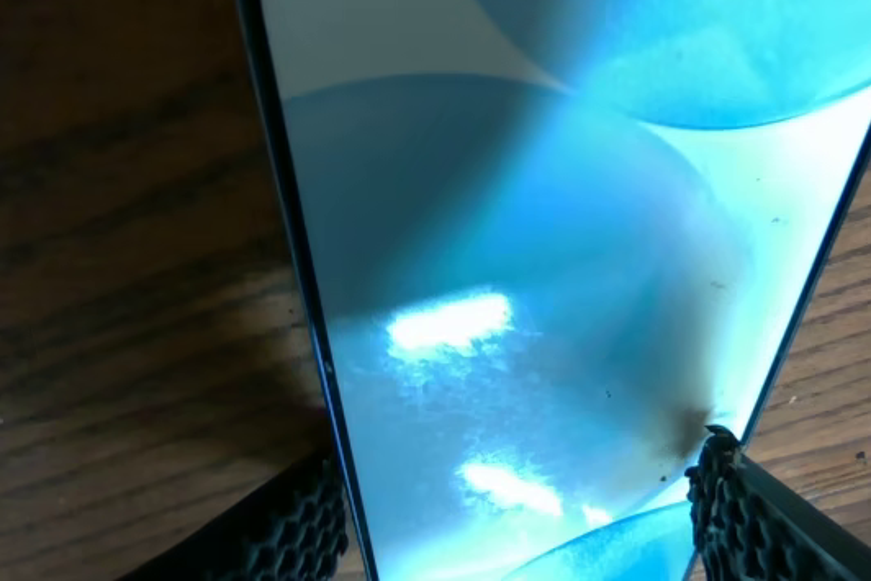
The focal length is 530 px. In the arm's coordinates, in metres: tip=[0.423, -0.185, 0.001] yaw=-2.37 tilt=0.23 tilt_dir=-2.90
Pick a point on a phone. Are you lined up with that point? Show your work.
Phone: at (572, 157)
Spot straight below the gripper: (493, 461)
Gap right in the image ~ 0.010 m
Gap up in the image ~ 0.057 m
Image right, in the arm's axes = (cos(yaw), sin(yaw)) = (cos(-2.37), sin(-2.37)) = (-0.717, -0.697)
Image up, in the arm's axes = (-sin(yaw), cos(yaw)) = (0.697, -0.717)
Move = gap right * image right + gap up * image up = 0.010 * (-0.717, -0.697) + 0.057 * (0.697, -0.717) = (0.033, -0.048) m
Goal = tip + move = (0.423, -0.185) + (0.033, -0.048) = (0.456, -0.233) m
Distance to move = sqrt(0.033**2 + (-0.048)**2) = 0.058 m
Lined up (within 0.02 m)? 0.058 >= 0.02, so no
